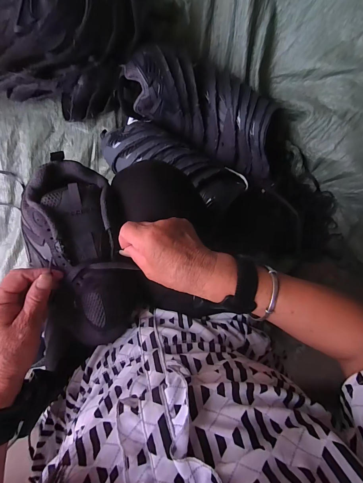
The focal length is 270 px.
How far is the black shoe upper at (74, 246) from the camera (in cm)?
35.1
